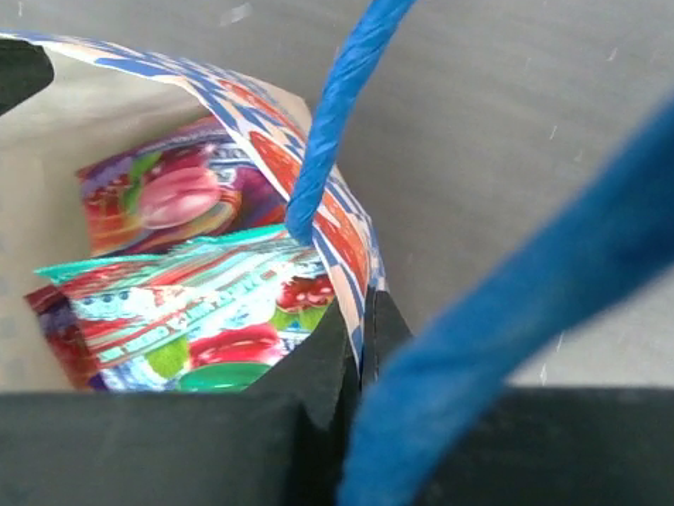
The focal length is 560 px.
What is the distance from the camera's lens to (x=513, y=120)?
1.112 feet

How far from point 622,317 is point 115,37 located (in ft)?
1.34

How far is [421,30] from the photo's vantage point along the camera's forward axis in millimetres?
354

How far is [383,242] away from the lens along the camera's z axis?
366 mm

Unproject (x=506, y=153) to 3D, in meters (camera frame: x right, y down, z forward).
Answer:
(0.107, -0.063, 0.341)

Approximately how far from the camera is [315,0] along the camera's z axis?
1.231 ft

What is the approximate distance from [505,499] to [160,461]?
2.0 cm

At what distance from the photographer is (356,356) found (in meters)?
0.10

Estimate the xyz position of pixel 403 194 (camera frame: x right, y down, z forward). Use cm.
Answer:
(4.4, -3.9, 36.2)

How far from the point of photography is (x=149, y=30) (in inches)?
16.32

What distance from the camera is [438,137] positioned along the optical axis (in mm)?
354

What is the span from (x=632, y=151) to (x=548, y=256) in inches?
3.13

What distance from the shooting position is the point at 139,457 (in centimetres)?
3.3

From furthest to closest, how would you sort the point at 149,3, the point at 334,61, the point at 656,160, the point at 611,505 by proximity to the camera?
the point at 149,3 → the point at 334,61 → the point at 656,160 → the point at 611,505

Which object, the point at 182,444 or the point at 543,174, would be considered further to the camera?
the point at 543,174

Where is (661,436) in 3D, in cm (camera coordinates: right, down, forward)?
(1.9, 1.1, 3.2)

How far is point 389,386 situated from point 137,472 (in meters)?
0.06

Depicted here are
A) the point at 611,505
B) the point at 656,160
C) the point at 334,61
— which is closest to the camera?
the point at 611,505

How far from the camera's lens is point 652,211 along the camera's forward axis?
1.039 ft

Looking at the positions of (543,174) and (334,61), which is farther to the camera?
(334,61)

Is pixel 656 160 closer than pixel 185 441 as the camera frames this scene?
No

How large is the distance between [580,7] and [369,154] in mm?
159

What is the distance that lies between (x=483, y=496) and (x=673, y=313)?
0.34 metres
